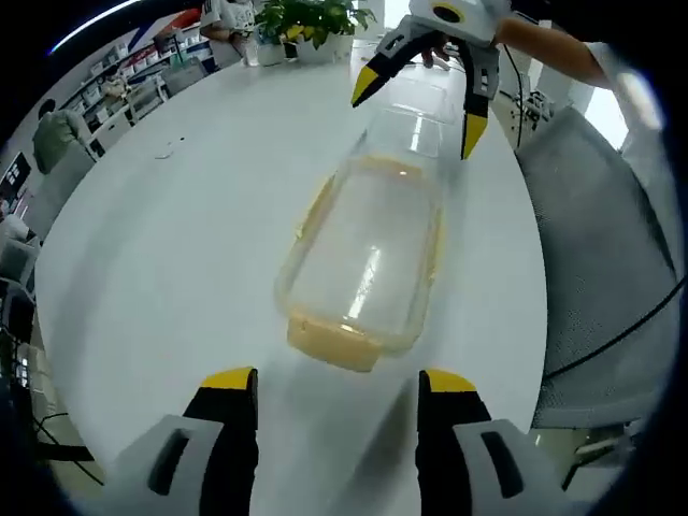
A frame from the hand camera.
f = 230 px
Which has the larger distance to the camera, the white counter at (161, 258) or the surface at (364, 343)?
the white counter at (161, 258)
Judging by depth only, is the surface at (476, 211) nearer to the viewer than the surface at (241, 168)? Answer yes or no.
yes
Distance from the white counter at (161, 258) to the surface at (431, 339)?
26.1 cm
How much more distant from the viewpoint is the surface at (157, 239) than the surface at (390, 359)?
5.3 cm
What distance is the surface at (431, 339) from the camera at?
14.8 cm
distance from the surface at (157, 239) to the surface at (241, 168)?
13.3 cm
